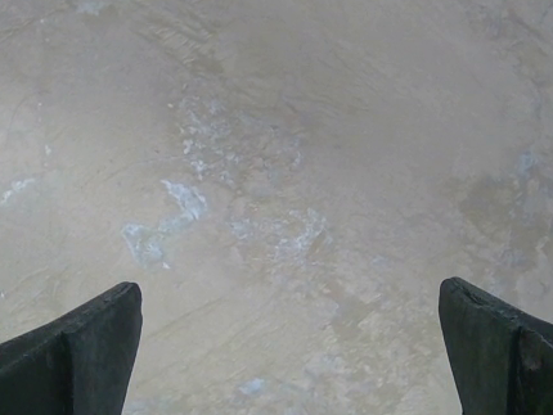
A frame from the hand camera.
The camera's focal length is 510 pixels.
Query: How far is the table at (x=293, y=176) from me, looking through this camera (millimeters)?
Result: 339mm.
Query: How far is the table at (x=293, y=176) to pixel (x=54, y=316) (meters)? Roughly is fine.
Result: Roughly 0.17m.
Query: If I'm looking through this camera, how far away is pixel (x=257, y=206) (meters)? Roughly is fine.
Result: Depth: 0.33m.
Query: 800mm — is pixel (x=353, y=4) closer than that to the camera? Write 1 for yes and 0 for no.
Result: 1
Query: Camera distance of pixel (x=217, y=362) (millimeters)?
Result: It's 315mm away.
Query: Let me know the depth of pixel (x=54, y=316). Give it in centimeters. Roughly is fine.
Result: I'd say 30cm.
